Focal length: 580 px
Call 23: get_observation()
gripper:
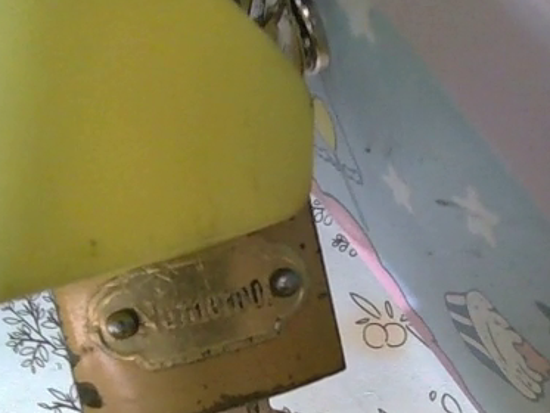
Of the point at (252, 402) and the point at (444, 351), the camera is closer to the point at (252, 402).
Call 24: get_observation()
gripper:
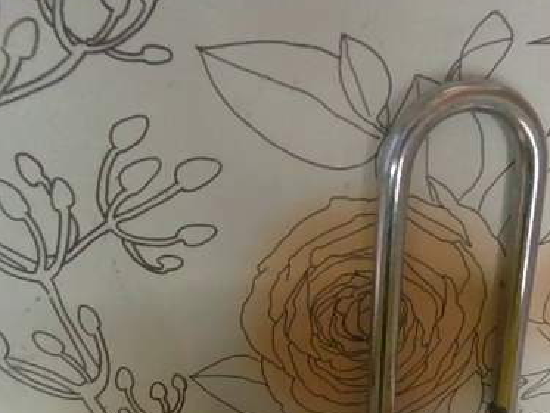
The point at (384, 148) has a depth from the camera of 7.7 centimetres.
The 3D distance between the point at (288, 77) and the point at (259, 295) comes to 3.0 centimetres.
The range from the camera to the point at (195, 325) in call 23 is 6.2 centimetres.
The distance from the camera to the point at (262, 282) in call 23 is 6.4 centimetres.
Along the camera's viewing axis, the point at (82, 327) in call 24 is 8.1 centimetres out.
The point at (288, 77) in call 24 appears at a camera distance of 7.4 centimetres.
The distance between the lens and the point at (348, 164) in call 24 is 7.7 centimetres.
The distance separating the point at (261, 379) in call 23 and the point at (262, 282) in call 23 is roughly 1.1 centimetres.
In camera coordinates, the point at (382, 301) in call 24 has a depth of 8.3 centimetres.
